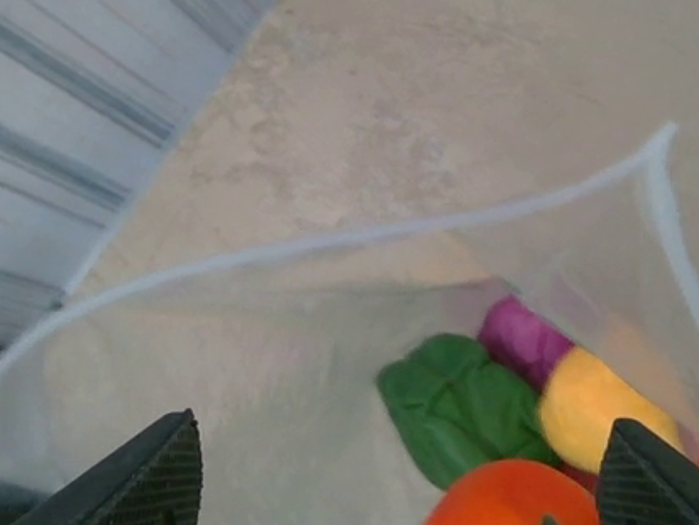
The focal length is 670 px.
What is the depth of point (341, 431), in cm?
42.2
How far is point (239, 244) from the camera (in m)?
0.505
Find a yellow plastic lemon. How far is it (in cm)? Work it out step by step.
Pixel: (586, 395)
Edge pixels: (572, 464), (633, 390)
Size in the image = sqrt((633 - 572)**2 + (464 - 390)**2) = 96 px
Actual size ~ 4.0 cm
Distance from the camera = focal length * actual size / size in the image = 670 * 4.0 / 96 = 27.9 cm
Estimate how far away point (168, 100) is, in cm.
62.8
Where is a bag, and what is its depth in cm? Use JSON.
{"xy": [269, 339], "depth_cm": 46.4}
